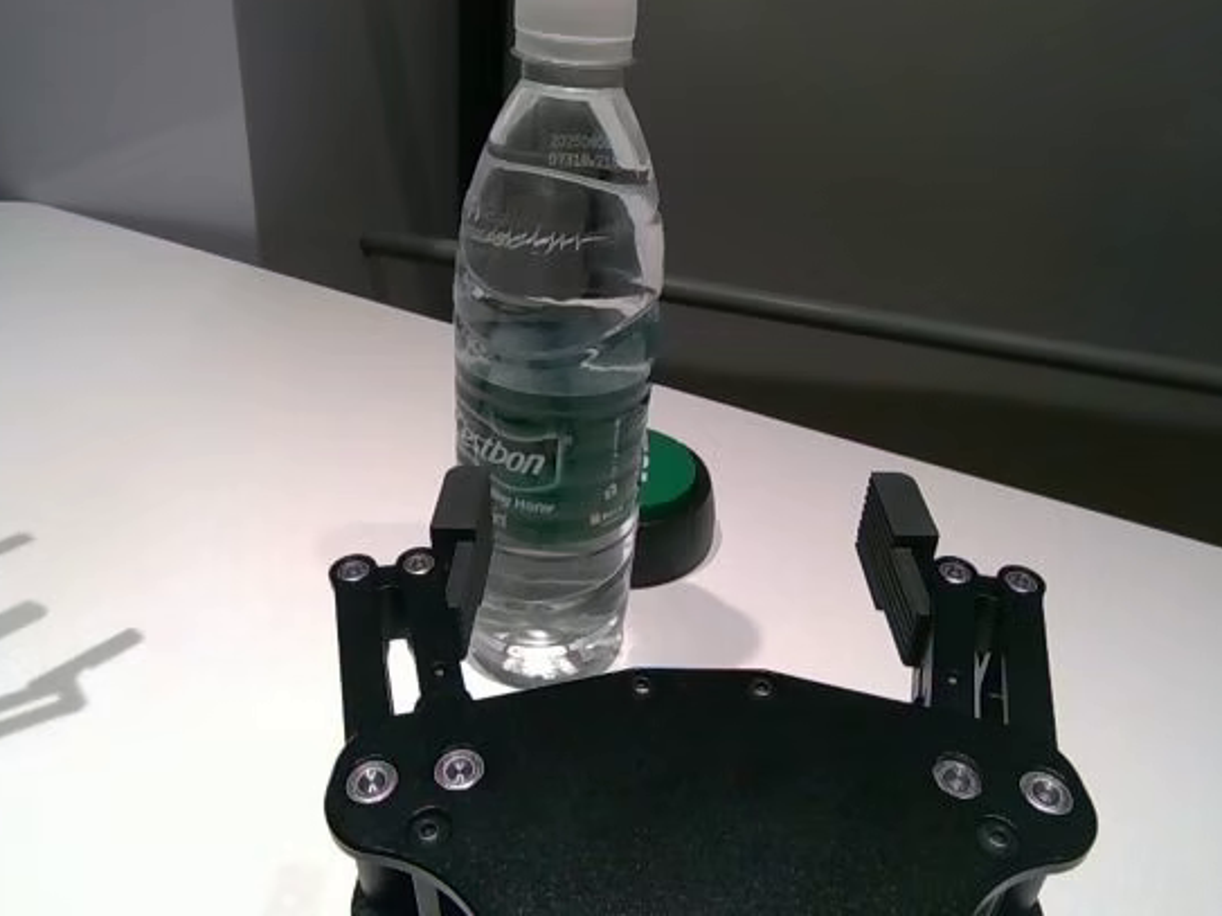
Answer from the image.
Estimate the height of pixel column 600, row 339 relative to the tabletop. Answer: 134 mm.
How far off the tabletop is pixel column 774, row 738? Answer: 153 mm.
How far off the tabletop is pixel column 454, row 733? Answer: 150 mm.
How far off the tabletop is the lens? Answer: 238 mm.
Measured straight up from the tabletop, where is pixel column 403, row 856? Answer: 148 mm.
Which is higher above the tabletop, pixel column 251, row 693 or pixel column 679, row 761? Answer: Pixel column 679, row 761.
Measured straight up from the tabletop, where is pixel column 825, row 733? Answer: 153 mm.
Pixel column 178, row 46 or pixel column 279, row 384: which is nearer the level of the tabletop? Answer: Pixel column 279, row 384.
